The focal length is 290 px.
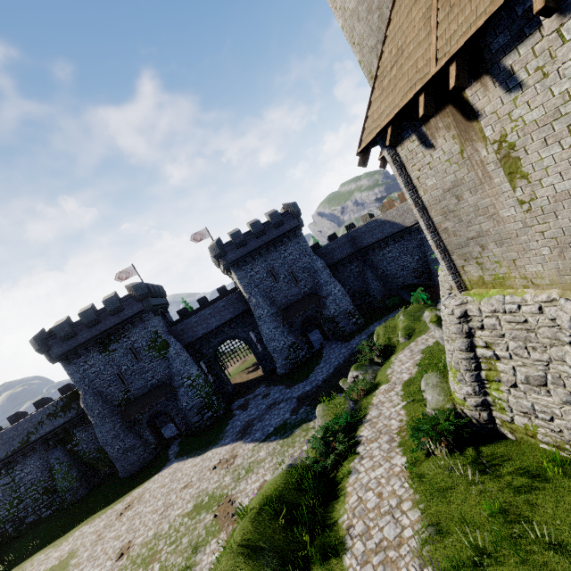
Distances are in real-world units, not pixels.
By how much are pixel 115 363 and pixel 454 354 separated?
32026mm

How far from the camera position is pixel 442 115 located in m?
7.00

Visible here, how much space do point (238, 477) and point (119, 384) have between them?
18.6 metres

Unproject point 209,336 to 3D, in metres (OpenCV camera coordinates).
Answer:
(-9.51, 6.40, 35.59)

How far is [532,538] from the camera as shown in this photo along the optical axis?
249 inches

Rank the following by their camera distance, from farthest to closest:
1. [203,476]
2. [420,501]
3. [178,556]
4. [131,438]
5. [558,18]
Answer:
1. [131,438]
2. [203,476]
3. [178,556]
4. [420,501]
5. [558,18]

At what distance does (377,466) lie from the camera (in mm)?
10484

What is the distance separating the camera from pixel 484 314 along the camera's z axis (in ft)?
27.5

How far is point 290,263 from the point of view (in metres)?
34.8

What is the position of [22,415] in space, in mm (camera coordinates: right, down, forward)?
(-31636, 15630, 34375)

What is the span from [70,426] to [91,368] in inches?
322

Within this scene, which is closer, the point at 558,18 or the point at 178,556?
the point at 558,18

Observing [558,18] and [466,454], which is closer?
[558,18]

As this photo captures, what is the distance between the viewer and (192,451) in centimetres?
2686

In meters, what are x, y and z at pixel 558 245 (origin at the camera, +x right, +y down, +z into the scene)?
(5.96, -0.87, 6.23)

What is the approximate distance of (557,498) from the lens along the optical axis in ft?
22.2

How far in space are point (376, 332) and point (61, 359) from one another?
3121cm

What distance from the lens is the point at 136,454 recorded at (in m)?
29.5

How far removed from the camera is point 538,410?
7.77 m

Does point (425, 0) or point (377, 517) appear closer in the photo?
point (425, 0)

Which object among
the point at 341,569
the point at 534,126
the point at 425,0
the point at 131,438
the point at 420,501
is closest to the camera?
the point at 534,126

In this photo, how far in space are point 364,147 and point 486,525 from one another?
10.7 meters

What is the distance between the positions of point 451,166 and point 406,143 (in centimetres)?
158
